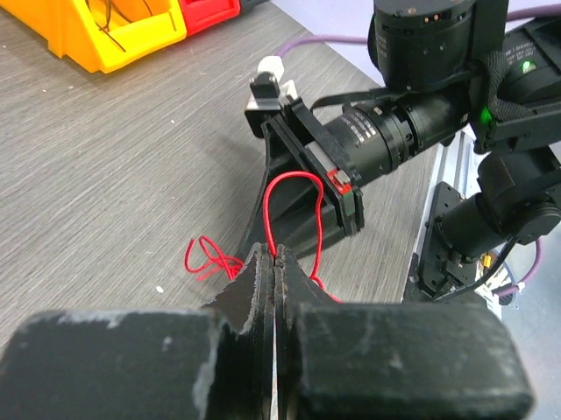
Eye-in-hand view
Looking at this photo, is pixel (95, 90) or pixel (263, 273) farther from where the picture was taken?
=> Pixel (95, 90), by depth.
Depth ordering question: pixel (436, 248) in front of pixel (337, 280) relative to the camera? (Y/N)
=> N
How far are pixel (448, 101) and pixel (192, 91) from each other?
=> I get 25.7 cm.
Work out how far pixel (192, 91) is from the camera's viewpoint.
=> Estimated at 37.2 cm.
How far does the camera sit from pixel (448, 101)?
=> 24.0 cm or so.
